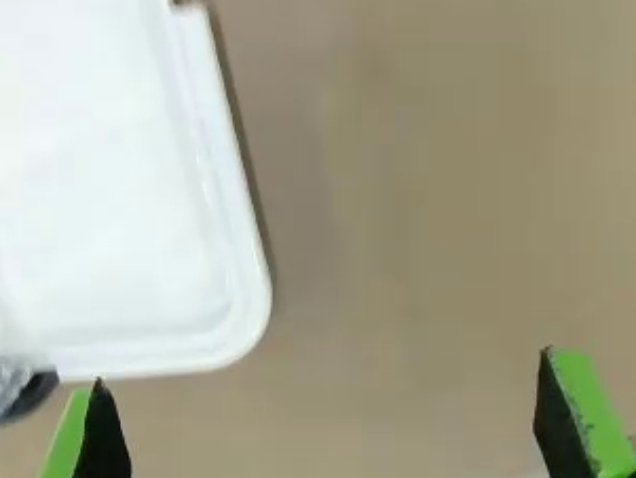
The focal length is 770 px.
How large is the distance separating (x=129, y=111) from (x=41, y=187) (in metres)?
0.066

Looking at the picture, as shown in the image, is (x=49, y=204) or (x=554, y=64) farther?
(x=49, y=204)

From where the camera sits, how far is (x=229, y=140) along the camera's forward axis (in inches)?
13.54

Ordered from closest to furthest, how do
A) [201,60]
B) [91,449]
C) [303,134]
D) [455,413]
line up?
[91,449] < [201,60] < [303,134] < [455,413]

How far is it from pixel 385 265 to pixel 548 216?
8.7 cm

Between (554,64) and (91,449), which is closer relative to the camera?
(91,449)

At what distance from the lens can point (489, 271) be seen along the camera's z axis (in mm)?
393

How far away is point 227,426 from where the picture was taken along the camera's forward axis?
44.4cm

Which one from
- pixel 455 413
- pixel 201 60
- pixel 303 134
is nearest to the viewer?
pixel 201 60

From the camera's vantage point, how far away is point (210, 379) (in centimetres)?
43.0

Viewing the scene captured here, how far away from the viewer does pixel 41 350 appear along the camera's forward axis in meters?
0.401

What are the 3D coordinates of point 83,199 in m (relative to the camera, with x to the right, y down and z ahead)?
(-0.119, -0.019, 0.378)

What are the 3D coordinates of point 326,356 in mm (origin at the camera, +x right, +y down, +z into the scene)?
(5, 65, 419)

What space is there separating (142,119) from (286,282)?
0.369 feet

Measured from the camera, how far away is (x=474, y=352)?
0.415 meters

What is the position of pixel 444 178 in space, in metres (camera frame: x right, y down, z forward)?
(0.062, -0.029, 0.372)

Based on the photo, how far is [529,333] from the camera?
409mm

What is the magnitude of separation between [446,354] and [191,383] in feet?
0.476

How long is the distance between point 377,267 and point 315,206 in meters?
0.046

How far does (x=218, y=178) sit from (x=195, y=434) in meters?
0.176

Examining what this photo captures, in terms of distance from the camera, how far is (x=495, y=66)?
0.347m

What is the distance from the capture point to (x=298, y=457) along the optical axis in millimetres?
453

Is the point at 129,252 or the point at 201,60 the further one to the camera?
the point at 129,252
